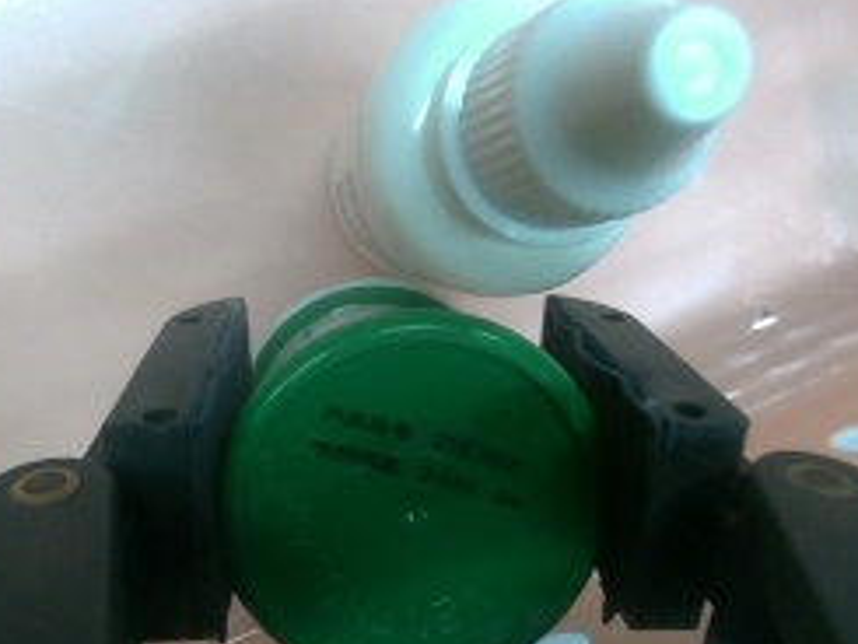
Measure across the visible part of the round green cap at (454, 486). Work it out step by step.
True size ≈ 3.7 cm
Edge pixels: (225, 486), (590, 486)
Size in the image = 590 - 225 = 365 px
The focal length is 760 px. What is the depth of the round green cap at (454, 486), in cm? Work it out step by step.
Depth = focal length · true size / size in the image = 760 · 3.7 / 365 = 7.7 cm
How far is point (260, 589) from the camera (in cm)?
7.6
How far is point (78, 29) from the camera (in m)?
0.115
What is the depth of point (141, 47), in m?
0.116
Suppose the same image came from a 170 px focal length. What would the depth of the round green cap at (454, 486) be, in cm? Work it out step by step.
Depth = focal length · true size / size in the image = 170 · 3.7 / 365 = 1.7 cm
